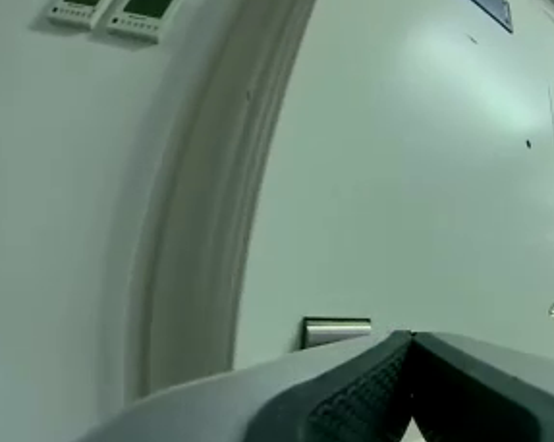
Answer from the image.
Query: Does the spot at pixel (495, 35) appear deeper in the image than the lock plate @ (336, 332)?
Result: Yes
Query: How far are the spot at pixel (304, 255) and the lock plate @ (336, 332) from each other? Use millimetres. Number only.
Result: 75
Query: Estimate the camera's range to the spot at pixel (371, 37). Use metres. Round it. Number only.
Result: 0.30
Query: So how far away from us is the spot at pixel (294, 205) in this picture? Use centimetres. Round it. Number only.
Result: 26
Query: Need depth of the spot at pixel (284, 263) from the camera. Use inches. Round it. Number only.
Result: 10
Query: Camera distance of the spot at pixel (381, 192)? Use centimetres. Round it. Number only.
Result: 29
